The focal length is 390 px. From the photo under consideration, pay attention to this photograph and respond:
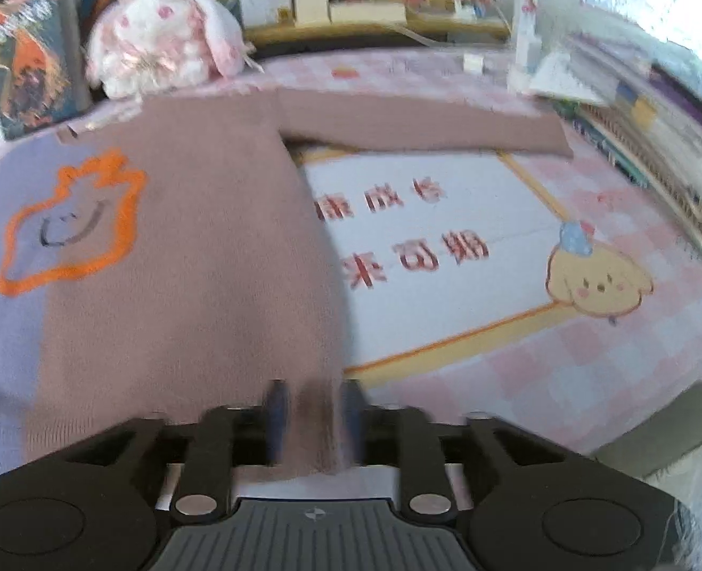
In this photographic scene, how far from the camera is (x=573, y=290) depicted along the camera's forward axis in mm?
230

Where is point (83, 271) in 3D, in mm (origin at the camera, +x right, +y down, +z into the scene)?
(-181, -11, 227)

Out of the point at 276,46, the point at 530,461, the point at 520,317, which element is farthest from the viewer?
the point at 276,46

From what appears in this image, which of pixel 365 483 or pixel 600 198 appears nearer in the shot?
pixel 365 483

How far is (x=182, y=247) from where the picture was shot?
0.788 ft

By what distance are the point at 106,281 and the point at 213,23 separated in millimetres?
382

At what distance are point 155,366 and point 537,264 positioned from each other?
238mm

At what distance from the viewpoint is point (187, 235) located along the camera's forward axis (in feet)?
0.81

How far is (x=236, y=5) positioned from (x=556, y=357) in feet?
2.10

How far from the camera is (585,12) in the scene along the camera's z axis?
0.77m

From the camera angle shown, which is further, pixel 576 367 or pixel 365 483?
pixel 576 367

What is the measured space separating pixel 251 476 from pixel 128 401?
0.266ft

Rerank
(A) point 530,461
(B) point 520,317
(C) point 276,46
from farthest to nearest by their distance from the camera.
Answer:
1. (C) point 276,46
2. (B) point 520,317
3. (A) point 530,461

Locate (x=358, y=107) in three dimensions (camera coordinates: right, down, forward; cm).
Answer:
(1.1, -18.5, 38.5)

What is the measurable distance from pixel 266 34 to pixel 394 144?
0.35 m

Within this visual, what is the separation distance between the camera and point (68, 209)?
0.906 feet

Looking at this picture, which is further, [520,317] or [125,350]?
[520,317]

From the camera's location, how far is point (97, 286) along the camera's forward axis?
0.718ft

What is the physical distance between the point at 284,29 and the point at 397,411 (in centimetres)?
61.8

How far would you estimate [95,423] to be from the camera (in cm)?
16.0

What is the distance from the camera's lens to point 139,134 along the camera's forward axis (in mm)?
354

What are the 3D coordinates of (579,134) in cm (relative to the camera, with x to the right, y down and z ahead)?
(26.9, -17.4, 38.4)

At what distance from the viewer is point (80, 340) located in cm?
19.1
